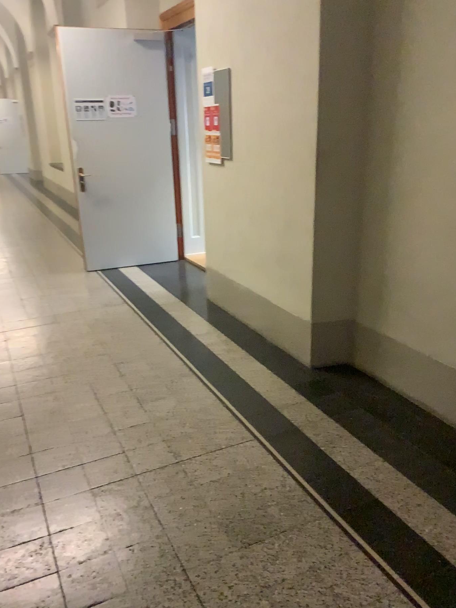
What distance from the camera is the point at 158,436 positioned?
8.77 feet

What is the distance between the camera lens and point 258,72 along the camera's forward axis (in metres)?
3.36

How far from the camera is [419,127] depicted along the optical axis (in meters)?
2.58

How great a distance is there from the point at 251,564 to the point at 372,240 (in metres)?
1.88

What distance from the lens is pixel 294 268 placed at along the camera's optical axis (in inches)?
132

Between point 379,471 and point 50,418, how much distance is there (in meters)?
1.69

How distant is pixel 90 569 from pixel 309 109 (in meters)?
2.42

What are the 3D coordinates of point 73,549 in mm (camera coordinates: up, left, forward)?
(-903, 570, 1964)

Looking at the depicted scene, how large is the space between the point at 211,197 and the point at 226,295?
2.62ft

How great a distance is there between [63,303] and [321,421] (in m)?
2.79

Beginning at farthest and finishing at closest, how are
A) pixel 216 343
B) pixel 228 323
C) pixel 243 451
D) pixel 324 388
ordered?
pixel 228 323, pixel 216 343, pixel 324 388, pixel 243 451

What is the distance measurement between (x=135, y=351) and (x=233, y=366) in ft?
2.39

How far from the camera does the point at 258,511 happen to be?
7.01ft

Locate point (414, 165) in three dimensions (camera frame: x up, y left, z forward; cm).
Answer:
(69, -93, 265)

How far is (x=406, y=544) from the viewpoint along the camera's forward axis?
76.6 inches

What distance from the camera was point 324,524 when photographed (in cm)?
206

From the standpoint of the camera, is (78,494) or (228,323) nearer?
(78,494)

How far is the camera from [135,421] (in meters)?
2.81

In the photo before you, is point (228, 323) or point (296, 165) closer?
point (296, 165)

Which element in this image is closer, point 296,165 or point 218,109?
point 296,165

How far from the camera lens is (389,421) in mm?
2743

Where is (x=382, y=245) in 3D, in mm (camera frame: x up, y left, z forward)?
(325, -857, 2969)

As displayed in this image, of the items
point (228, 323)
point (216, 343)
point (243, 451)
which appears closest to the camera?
point (243, 451)
